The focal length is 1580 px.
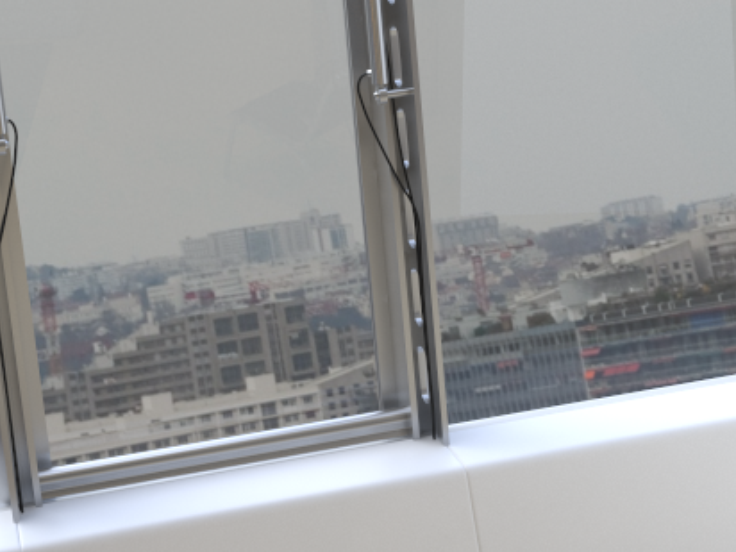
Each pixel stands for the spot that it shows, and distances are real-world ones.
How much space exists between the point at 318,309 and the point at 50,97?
1266mm

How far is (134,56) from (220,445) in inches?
56.2

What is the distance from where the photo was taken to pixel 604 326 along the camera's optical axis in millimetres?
6212

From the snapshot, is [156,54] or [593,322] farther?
[593,322]

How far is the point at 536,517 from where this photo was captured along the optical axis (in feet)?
18.5

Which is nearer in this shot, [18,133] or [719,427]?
[18,133]

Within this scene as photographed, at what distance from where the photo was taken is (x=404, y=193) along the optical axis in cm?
578

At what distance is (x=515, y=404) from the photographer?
20.3 ft

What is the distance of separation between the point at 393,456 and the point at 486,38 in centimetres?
156

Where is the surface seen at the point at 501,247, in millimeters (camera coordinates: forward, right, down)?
(6021, 500, -111)

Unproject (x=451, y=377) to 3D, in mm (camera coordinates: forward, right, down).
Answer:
(6089, 312, 382)

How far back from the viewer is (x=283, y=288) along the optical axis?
583cm

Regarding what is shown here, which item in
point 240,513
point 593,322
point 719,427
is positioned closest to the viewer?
point 240,513

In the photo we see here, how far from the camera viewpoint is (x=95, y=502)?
553cm

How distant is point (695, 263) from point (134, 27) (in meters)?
2.38

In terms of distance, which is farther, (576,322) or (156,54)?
(576,322)

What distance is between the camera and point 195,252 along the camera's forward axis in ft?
18.7

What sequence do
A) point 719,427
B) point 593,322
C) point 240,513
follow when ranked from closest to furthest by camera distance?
point 240,513, point 719,427, point 593,322

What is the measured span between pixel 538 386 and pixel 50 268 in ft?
6.34

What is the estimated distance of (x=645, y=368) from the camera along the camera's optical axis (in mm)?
6304

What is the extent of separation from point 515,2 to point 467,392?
4.88ft

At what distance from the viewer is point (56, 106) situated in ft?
17.9

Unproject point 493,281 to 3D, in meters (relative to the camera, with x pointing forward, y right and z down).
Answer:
(6.05, 0.47, 0.02)
